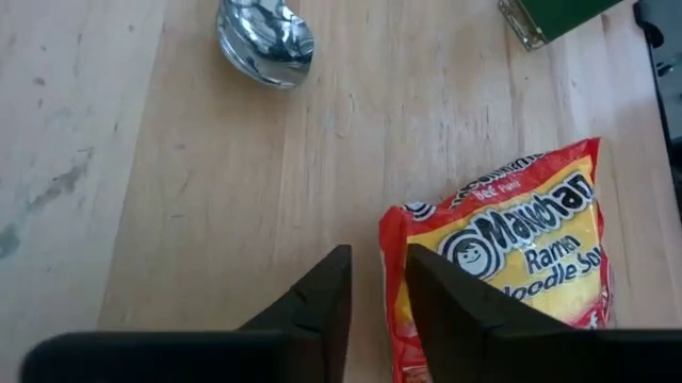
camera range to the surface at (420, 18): 18.6 centimeters
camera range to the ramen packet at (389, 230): 11.5 centimeters
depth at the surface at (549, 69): 24.4 centimeters
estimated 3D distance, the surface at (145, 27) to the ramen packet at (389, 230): 10.7 centimeters
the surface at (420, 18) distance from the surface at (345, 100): 7.7 centimeters
